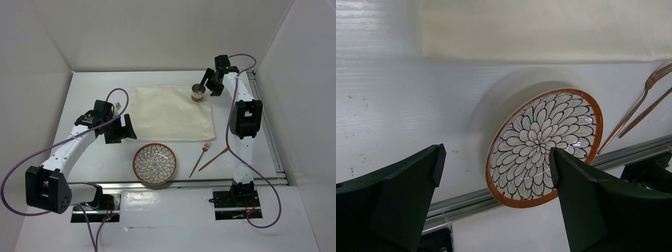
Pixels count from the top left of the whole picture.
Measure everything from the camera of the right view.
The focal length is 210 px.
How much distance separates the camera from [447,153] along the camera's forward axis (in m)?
0.27

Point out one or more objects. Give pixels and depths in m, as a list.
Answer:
- plate (546, 142): 0.332 m

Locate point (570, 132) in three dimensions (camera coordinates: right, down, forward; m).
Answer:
(0.111, 0.009, 0.345)

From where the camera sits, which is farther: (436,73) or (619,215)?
(436,73)

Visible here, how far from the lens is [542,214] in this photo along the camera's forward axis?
42.7 cm

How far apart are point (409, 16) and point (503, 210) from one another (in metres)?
0.32

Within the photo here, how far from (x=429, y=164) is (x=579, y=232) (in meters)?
0.09

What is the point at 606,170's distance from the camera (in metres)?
0.46

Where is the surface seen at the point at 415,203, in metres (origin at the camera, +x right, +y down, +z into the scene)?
(-0.047, 0.040, 0.109)

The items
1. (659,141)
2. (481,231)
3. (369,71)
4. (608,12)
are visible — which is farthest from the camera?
(659,141)

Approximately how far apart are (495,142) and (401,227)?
17.9cm

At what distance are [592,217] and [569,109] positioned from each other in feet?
0.81

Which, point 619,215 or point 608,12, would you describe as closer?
point 619,215

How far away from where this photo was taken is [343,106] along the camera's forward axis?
7.86 inches

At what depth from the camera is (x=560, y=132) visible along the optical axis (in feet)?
1.10

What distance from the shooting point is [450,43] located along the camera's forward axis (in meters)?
0.21

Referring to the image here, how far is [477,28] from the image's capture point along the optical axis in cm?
21.7

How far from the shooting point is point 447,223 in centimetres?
32.1
